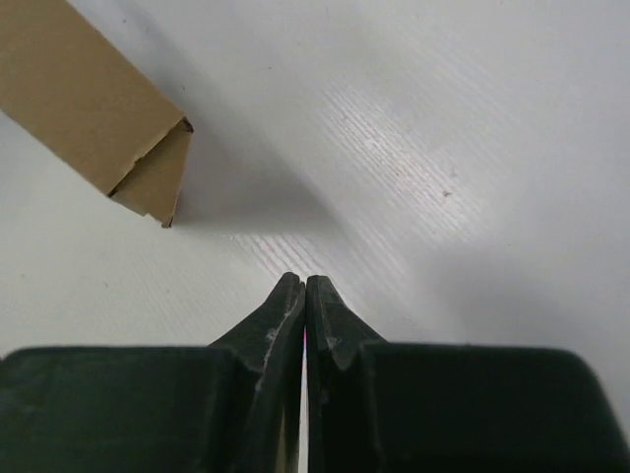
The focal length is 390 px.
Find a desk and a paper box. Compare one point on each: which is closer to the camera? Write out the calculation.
Desk: at (442, 148), depth ≈ 22.8 cm
Paper box: at (94, 102), depth ≈ 10.2 cm
Comparison: 10.2 < 22.8
Closer: paper box
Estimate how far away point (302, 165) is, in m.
0.259
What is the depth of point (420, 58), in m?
0.235
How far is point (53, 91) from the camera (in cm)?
9.9
